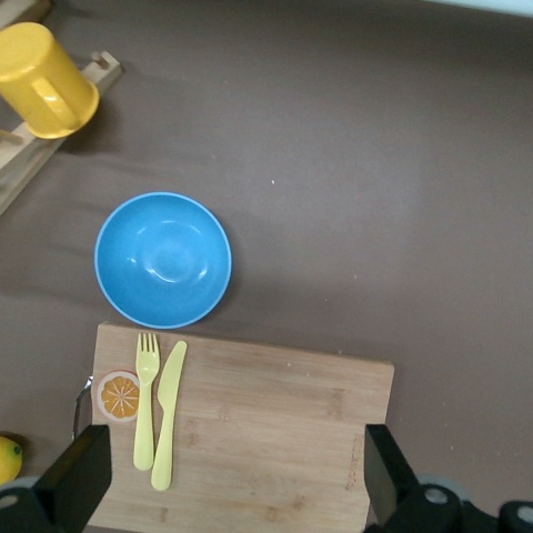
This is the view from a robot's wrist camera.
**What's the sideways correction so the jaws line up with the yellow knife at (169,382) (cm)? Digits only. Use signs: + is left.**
+9.6

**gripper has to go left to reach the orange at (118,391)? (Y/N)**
Y

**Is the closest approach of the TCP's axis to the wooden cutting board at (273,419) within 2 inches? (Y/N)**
N

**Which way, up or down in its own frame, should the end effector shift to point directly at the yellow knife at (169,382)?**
down

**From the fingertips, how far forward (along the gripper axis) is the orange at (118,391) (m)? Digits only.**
0.300

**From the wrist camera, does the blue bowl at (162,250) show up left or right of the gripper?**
left

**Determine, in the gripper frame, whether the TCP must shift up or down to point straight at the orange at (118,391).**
down

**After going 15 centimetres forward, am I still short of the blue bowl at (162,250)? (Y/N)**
Y

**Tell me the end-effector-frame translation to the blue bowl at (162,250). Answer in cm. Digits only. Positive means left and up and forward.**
(+10.0, +5.9, +30.1)

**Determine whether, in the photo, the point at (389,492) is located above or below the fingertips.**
below

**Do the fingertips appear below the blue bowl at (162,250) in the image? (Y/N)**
Y

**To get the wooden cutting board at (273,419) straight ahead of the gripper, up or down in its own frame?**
down

